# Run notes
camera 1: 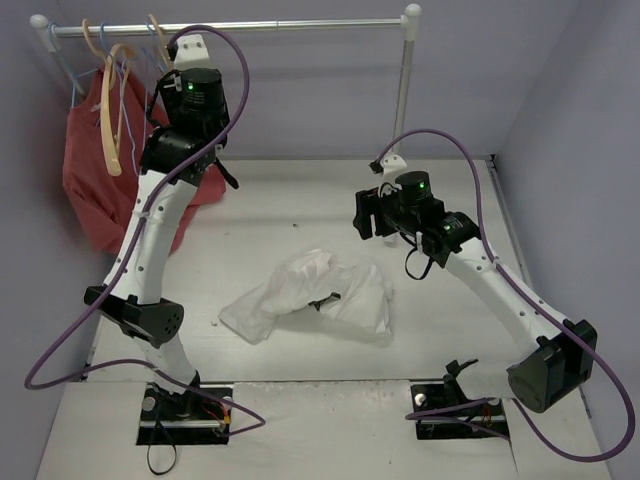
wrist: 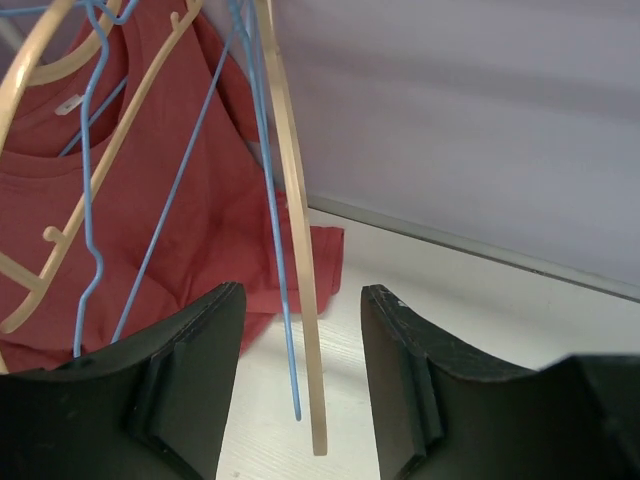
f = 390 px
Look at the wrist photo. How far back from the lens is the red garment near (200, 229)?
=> The red garment near (200, 229) sits about 612 mm away.
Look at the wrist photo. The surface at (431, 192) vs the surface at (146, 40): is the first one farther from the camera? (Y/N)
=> Y
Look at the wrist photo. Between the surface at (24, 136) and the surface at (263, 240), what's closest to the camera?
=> The surface at (24, 136) is nearer.
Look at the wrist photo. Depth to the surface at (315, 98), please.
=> It's roughly 508 mm from the lens.
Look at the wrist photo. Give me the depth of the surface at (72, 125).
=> I'd say 350 mm.
